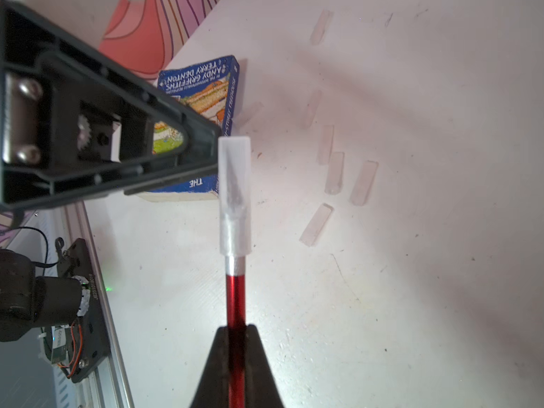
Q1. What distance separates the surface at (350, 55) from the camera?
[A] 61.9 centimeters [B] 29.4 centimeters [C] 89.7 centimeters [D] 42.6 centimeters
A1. B

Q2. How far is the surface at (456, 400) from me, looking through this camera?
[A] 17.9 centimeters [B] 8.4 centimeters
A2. A

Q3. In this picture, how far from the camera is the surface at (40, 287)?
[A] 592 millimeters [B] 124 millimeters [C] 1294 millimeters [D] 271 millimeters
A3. D

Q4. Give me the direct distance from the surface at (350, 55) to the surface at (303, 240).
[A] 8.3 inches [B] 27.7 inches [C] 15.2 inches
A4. A

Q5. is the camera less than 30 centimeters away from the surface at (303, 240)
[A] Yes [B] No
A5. A

